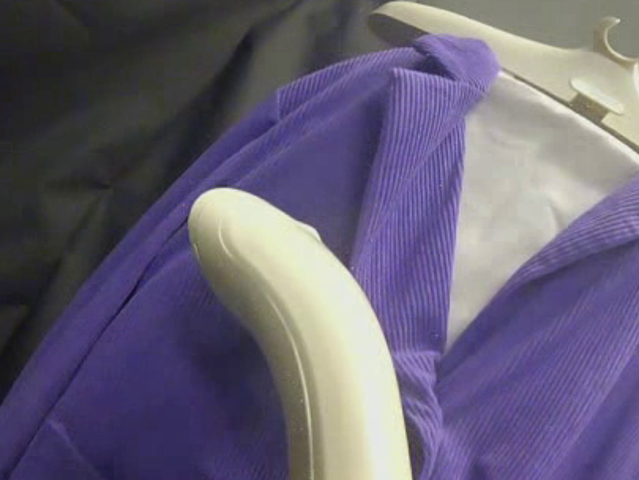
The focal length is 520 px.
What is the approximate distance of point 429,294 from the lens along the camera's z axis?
0.828 feet

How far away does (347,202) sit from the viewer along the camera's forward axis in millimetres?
257

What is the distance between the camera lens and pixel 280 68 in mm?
942

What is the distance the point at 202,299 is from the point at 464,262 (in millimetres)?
139

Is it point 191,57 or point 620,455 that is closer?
point 620,455

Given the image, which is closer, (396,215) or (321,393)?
(321,393)

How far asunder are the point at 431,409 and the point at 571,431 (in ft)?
0.23

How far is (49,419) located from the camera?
0.23 meters

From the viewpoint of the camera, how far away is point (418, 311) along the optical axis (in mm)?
248

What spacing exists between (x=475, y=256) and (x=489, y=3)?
10.524 ft

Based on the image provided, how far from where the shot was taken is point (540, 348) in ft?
0.76

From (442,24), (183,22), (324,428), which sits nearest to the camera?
(324,428)

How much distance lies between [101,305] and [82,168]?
1.928ft

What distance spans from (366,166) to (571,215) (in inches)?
5.01

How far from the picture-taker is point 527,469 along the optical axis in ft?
0.66

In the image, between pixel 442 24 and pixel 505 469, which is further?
pixel 442 24

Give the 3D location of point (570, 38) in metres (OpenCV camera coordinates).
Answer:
(1.429, -1.428, 2.602)

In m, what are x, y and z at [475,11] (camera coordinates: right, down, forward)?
(0.954, -1.724, 2.940)

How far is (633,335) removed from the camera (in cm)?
22.8

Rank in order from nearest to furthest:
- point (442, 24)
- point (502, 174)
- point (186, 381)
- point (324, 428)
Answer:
point (324, 428) → point (186, 381) → point (502, 174) → point (442, 24)

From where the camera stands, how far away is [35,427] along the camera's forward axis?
23.0cm

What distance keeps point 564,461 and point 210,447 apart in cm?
17.3

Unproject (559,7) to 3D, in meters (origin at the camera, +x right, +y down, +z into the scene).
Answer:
(1.309, -1.588, 2.458)
